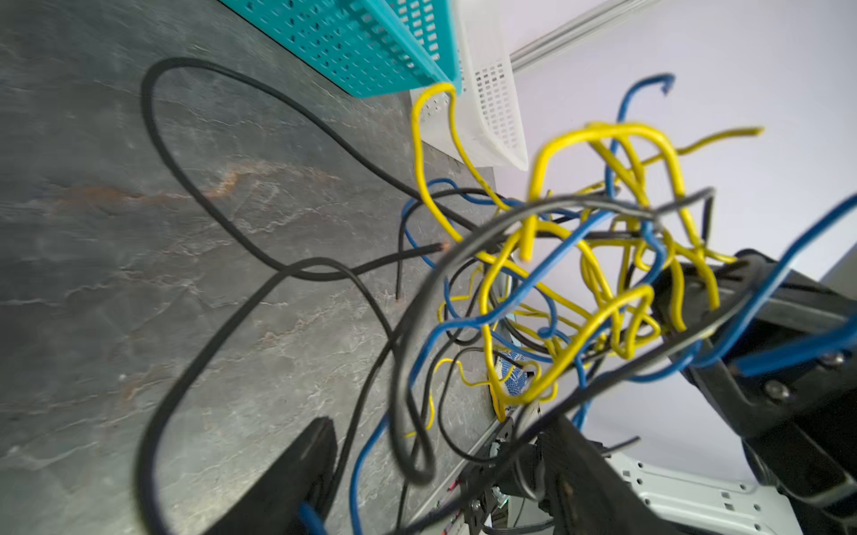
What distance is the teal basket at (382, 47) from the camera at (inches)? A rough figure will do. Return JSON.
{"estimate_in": 9}
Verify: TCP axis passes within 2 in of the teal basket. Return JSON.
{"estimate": false}
